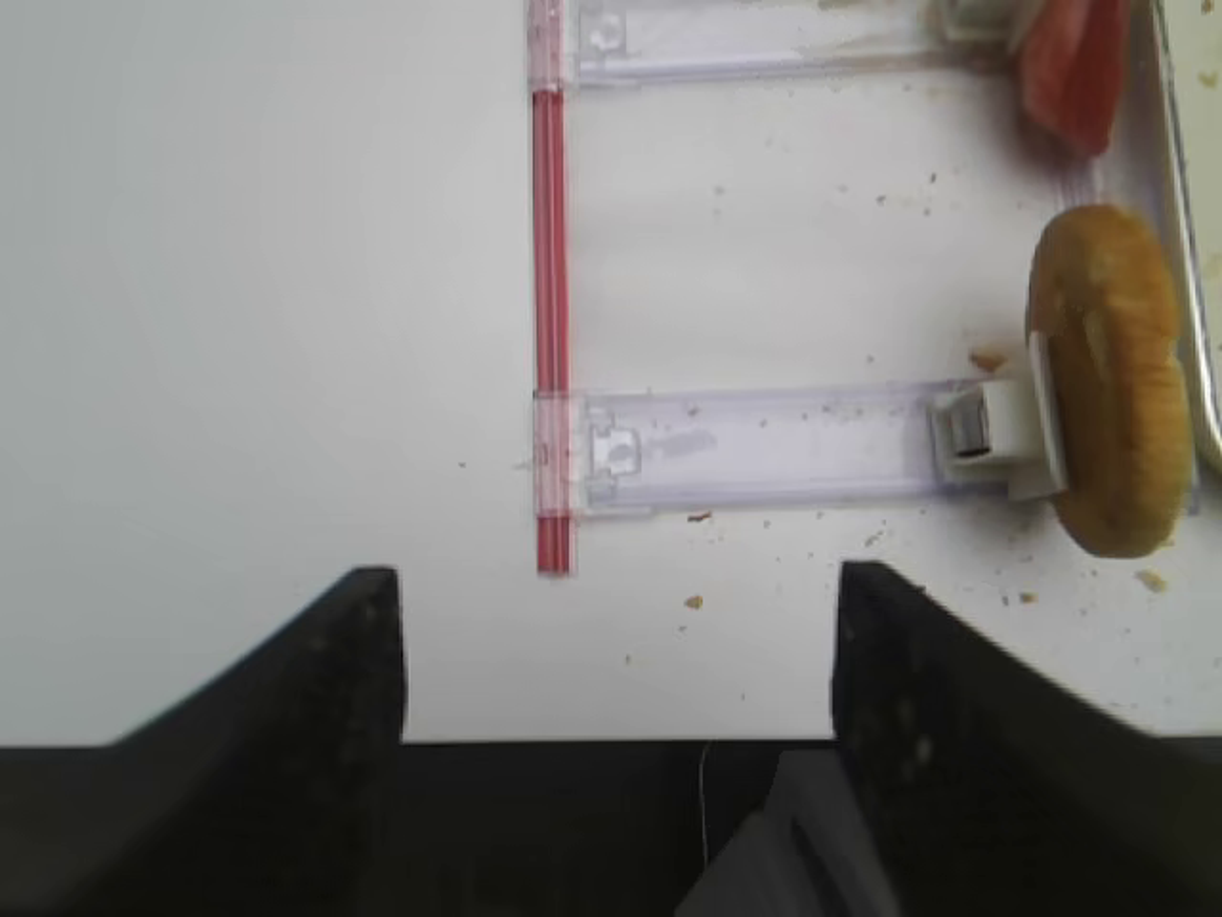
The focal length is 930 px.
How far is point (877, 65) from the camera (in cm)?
30.4
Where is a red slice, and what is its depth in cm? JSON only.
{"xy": [1072, 58], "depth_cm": 25.3}
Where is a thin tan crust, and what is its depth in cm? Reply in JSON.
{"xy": [1100, 297], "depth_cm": 20.5}
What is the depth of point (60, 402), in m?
0.301
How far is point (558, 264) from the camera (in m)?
0.299
